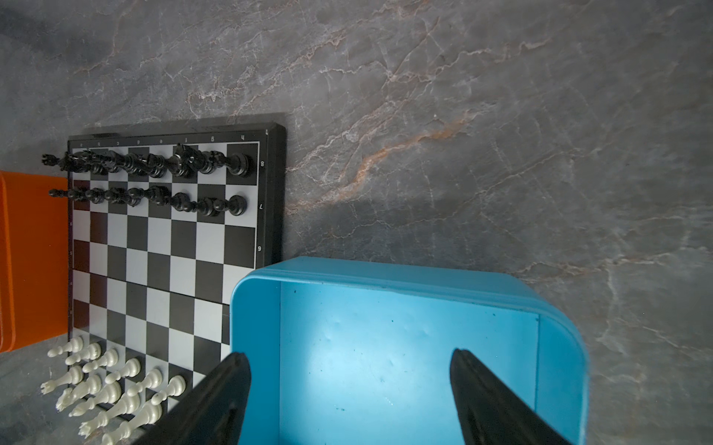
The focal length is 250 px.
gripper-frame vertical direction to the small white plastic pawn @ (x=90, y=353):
down
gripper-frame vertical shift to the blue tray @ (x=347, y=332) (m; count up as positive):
-0.071
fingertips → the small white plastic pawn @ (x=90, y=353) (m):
0.334
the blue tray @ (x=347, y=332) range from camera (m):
0.192
